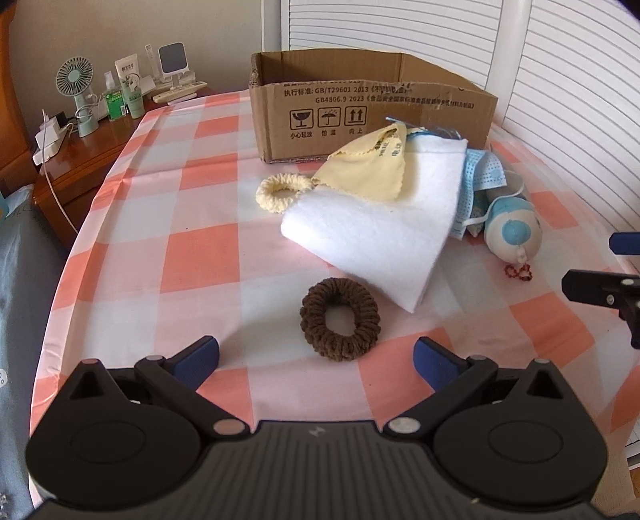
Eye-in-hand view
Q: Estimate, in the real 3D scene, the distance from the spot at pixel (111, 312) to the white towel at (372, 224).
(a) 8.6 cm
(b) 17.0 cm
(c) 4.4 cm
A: b
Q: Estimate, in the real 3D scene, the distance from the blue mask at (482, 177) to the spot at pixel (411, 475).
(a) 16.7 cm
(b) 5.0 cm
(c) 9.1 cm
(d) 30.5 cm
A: a
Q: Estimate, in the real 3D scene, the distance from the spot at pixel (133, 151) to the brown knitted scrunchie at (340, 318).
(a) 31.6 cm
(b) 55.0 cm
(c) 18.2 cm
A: a
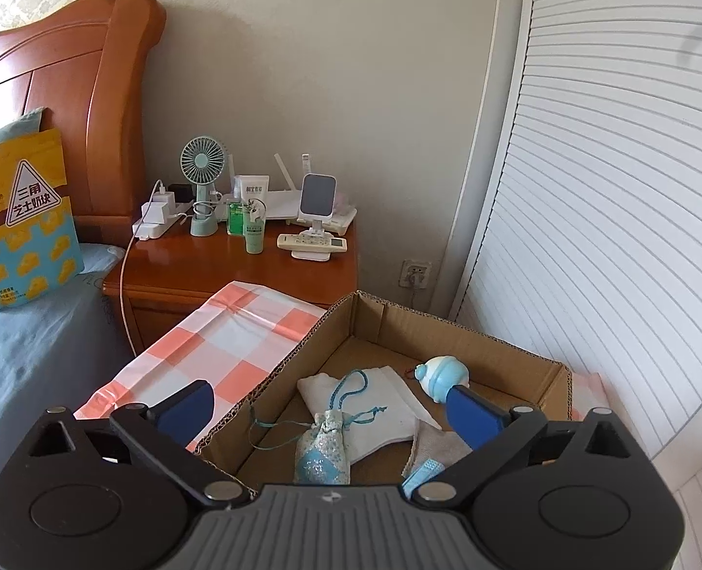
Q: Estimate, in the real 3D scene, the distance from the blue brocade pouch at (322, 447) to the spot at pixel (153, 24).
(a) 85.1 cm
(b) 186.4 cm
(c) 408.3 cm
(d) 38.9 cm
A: a
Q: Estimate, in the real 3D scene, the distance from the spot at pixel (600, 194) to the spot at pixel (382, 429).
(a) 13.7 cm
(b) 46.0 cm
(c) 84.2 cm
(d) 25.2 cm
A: b
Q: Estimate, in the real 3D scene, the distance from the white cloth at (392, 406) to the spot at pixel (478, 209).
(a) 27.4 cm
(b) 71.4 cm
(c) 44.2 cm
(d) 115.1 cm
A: b
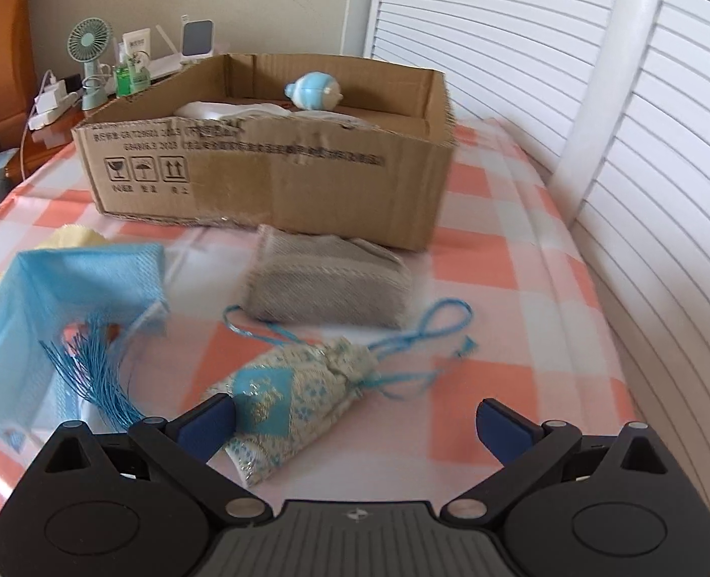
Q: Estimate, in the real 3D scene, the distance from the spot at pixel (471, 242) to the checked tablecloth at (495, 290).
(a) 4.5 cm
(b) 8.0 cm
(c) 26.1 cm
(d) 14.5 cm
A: a
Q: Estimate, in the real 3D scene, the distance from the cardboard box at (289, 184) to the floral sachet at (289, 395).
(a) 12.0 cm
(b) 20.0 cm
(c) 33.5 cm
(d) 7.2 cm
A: a
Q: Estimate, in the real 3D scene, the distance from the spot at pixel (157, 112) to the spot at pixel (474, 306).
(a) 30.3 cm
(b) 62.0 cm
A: a
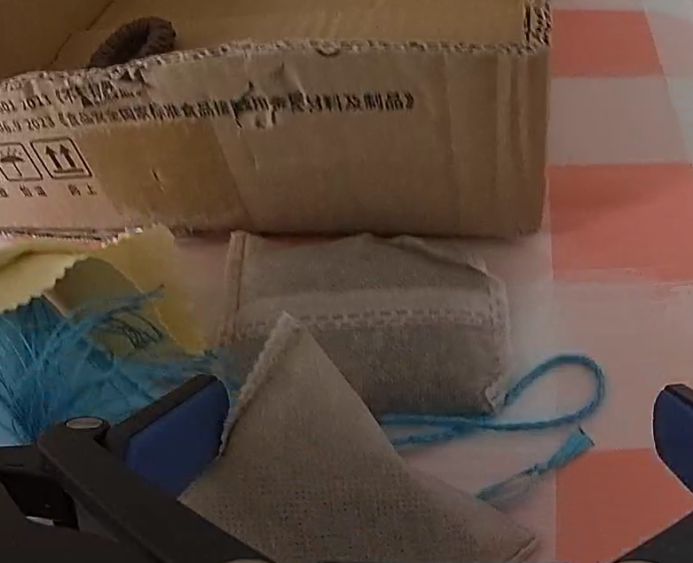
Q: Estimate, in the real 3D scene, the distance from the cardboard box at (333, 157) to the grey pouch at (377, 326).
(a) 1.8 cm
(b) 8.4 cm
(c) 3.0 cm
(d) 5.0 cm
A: d
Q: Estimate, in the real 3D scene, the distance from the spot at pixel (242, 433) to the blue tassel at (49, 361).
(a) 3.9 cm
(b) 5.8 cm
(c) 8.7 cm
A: b
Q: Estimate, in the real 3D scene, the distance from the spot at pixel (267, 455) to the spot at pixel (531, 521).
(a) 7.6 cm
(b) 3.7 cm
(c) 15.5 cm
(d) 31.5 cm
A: a
